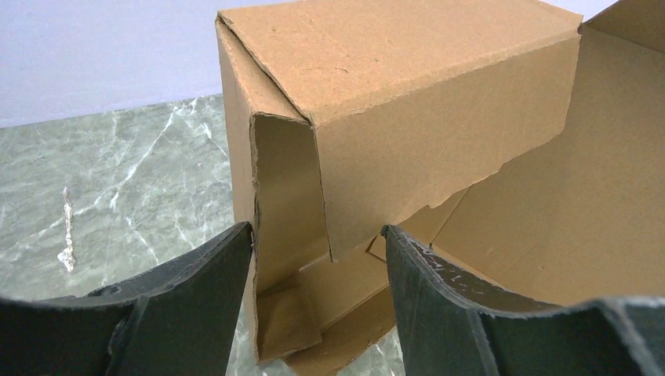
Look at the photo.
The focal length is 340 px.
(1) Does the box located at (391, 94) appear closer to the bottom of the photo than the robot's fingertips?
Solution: No
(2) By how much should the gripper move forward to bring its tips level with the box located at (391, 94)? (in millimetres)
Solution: 19 mm
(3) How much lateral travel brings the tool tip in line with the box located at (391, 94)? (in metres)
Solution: Right: 0.027 m
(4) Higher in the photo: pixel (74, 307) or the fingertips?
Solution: The fingertips
